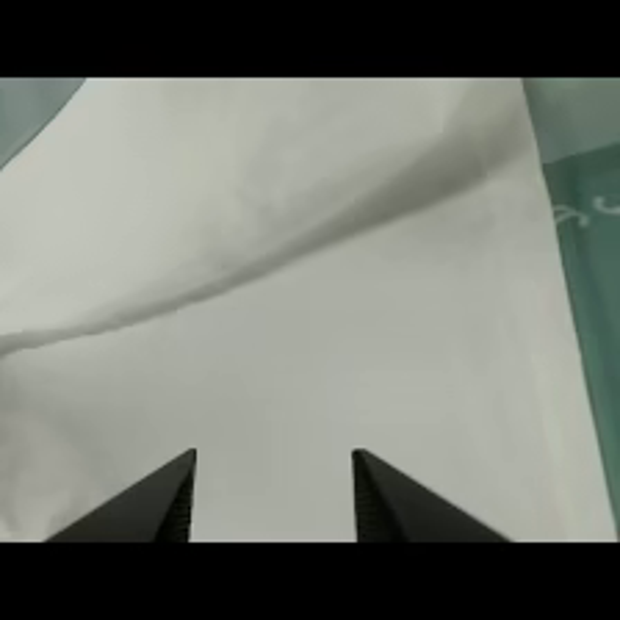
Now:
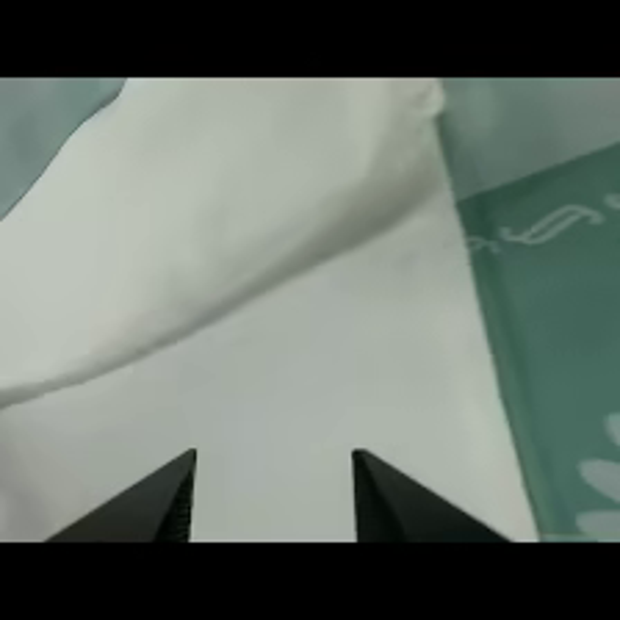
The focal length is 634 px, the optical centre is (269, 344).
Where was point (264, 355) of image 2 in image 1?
[305, 318]
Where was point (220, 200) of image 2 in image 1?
[267, 148]
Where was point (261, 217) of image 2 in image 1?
[314, 169]
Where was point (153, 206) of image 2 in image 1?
[190, 151]
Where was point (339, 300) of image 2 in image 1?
[396, 264]
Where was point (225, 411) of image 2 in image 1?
[257, 374]
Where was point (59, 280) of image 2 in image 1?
[79, 226]
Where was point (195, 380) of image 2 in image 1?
[225, 340]
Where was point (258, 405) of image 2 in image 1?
[295, 370]
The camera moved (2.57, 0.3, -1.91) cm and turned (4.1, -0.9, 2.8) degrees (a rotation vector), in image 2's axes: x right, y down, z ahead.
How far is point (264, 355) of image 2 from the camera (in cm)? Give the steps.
Same point in image 1: (305, 318)
Lens distortion: small
Without the rotation = (305, 318) rotated by (-4.1, 0.9, -2.8) degrees = (315, 361)
Shift in x = 315 - 264 = 51 px
Pixels from centre = 315 - 269 = 46 px
Depth = (focal length * move right - pixels from centre * move ahead) / shift = (634 * 2.57 - 46 * (-1.91)) / 51 = (1629.38 - (-87.86)) / 51 = 1717.24 / 51 = 33.7 cm
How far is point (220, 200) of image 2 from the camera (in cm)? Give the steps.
Same point in image 1: (267, 148)
Lens distortion: small
Without the rotation = (267, 148) rotated by (-4.1, 0.9, -2.8) degrees = (269, 197)
Shift in x = 269 - 220 = 49 px
Pixels from centre = 269 - 269 = 0 px
Depth = (focal length * move right - pixels from centre * move ahead) / shift = (634 * 2.57 - 0 * (-1.91)) / 49 = (1629.38 - 0) / 49 = 1629.38 / 49 = 33.3 cm
